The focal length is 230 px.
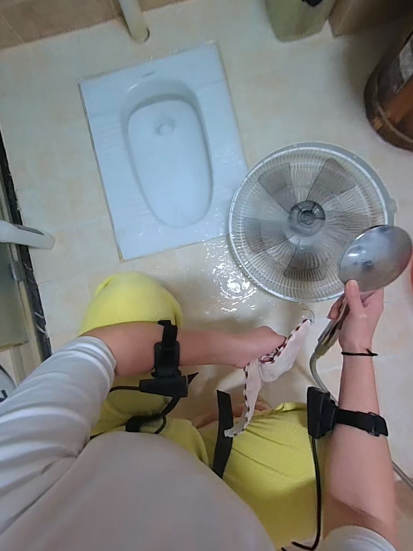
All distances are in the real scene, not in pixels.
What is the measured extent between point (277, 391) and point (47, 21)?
134.1cm

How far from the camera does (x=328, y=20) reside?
697mm

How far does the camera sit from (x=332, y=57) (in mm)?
703

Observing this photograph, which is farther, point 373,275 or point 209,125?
point 209,125

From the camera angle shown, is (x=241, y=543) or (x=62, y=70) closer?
(x=241, y=543)

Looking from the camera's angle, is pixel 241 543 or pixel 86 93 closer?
pixel 241 543

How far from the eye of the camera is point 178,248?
0.72 metres

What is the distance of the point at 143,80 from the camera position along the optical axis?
0.73m

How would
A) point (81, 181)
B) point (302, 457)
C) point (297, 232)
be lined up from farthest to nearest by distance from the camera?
point (81, 181), point (297, 232), point (302, 457)

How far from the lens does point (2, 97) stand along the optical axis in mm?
743

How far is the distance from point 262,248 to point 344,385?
0.41 m

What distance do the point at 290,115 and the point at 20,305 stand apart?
3.210ft

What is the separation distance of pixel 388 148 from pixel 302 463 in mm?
814

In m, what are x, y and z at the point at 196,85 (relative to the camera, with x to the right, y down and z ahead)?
(-0.031, -0.593, 0.732)

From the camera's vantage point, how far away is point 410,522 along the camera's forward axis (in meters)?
0.60

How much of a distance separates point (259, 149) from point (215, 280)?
41.4 cm

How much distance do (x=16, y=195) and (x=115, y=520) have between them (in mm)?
908

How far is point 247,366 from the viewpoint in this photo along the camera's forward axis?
378mm

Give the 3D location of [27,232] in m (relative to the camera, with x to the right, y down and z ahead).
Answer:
(-0.483, -0.115, 0.633)

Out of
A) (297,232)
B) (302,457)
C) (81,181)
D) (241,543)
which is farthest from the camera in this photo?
(81,181)

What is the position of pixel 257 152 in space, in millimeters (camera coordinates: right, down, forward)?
(153, -369, 704)

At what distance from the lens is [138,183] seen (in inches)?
30.31

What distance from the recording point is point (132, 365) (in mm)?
330
